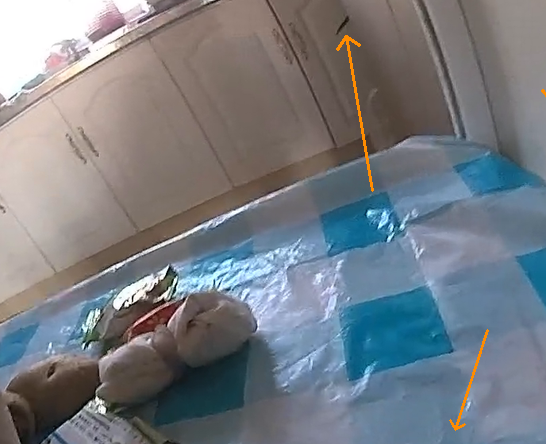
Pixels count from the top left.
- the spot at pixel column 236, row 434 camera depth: 22.5cm.
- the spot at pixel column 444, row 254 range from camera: 28.8cm.
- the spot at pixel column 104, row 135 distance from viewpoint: 166.2cm.
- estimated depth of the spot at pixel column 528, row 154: 31.0cm.
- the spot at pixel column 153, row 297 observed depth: 34.0cm.
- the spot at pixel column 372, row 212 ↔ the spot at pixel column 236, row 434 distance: 19.5cm.
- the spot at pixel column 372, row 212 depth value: 35.7cm.
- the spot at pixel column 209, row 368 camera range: 27.8cm.
